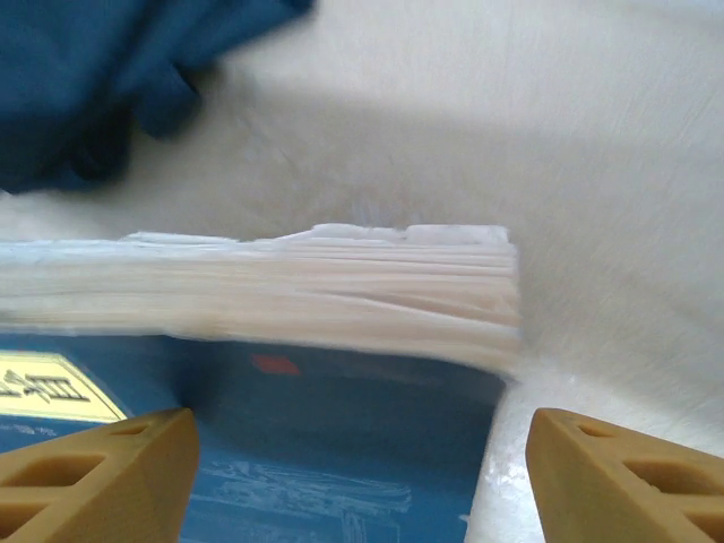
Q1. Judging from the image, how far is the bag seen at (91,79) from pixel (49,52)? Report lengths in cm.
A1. 1.2 cm

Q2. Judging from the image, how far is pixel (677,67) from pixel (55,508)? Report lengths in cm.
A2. 15.5 cm

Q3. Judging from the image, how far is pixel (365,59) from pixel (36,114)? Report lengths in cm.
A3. 11.2 cm

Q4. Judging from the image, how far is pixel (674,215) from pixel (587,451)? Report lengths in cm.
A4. 7.5 cm

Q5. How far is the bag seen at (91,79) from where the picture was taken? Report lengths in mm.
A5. 141 mm

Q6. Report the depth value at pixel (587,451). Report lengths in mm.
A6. 72 mm

